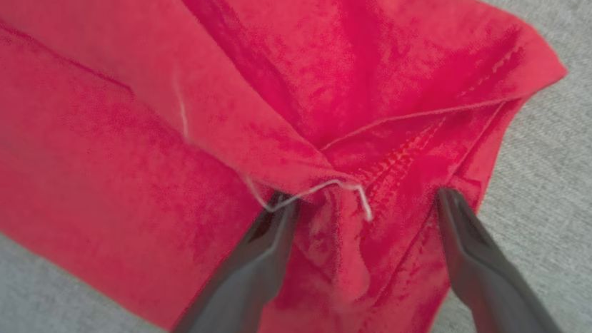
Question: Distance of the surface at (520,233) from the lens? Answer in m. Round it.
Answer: 0.10 m

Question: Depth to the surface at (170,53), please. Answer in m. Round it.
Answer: 0.10 m

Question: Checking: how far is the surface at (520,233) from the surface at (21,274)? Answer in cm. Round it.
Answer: 17 cm

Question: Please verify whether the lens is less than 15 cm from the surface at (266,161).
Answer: yes

